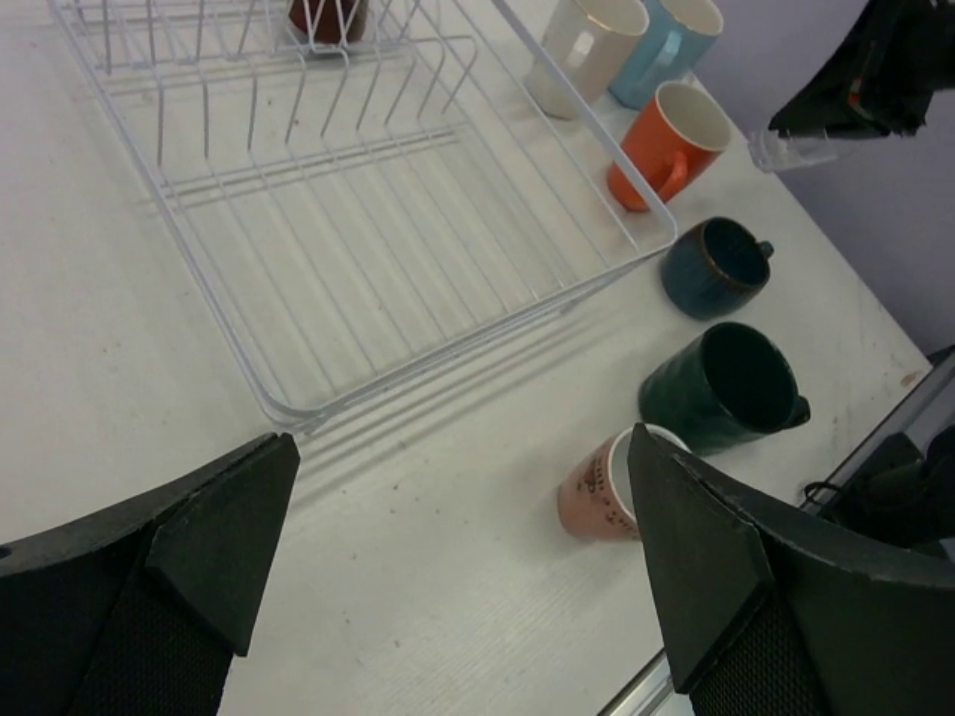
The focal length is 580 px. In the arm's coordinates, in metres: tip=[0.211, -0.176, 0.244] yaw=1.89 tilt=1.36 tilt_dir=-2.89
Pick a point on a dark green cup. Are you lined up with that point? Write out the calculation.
Dark green cup: pixel (688, 394)
Where the gripper would land if lowered vertically: (334, 584)
Offset right in the picture ≈ 0.226 m
Offset up in the picture ≈ 0.132 m
Picture right, in the arm's axes = (cos(yaw), sin(yaw)) = (cos(1.89), sin(1.89)) = (-0.314, 0.949)
Picture up, in the arm's axes = (-sin(yaw), cos(yaw)) = (-0.949, -0.314)
Move = offset right · picture right + offset up · picture up = 0.226 · (-0.314, 0.949) + 0.132 · (-0.949, -0.314) = (-0.196, 0.173) m
Goal = tip + move = (0.211, -0.176) + (-0.196, 0.173) = (0.015, -0.003) m
Distance to move = √((-0.196)² + 0.173²) = 0.261 m
Lined up (within 0.02 m)? 0.261 ≥ 0.02, so no
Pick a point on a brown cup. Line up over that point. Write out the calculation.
Brown cup: pixel (594, 500)
Where the gripper would land if lowered vertically: (334, 584)
Offset right in the picture ≈ 0.141 m
Offset up in the picture ≈ 0.047 m
Picture right, in the arm's axes = (cos(yaw), sin(yaw)) = (cos(1.89), sin(1.89)) = (-0.314, 0.949)
Picture up, in the arm's axes = (-sin(yaw), cos(yaw)) = (-0.949, -0.314)
Move = offset right · picture right + offset up · picture up = 0.141 · (-0.314, 0.949) + 0.047 · (-0.949, -0.314) = (-0.089, 0.119) m
Goal = tip + move = (0.211, -0.176) + (-0.089, 0.119) = (0.122, -0.057) m
Distance to move = √((-0.089)² + 0.119²) = 0.149 m
Lined up to begin with (within 0.02 m)? 0.149 ≥ 0.02, so no
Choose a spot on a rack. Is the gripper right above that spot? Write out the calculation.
Rack: pixel (376, 208)
Where the gripper would land if lowered vertically: (334, 584)
Offset right in the picture ≈ -0.004 m
Offset up in the picture ≈ 0.286 m
Picture right, in the arm's axes = (cos(yaw), sin(yaw)) = (cos(1.89), sin(1.89)) = (-0.314, 0.949)
Picture up, in the arm's axes = (-sin(yaw), cos(yaw)) = (-0.949, -0.314)
Move = offset right · picture right + offset up · picture up = -0.004 · (-0.314, 0.949) + 0.286 · (-0.949, -0.314) = (-0.270, -0.094) m
Goal = tip + move = (0.211, -0.176) + (-0.270, -0.094) = (-0.059, -0.270) m
Distance to move = √((-0.270)² + (-0.094)²) = 0.286 m
Lined up (within 0.02 m)? 0.286 ≥ 0.02, so no
